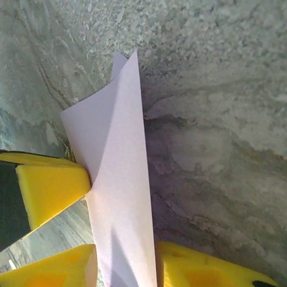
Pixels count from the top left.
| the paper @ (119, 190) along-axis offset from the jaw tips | 0.039 meters |
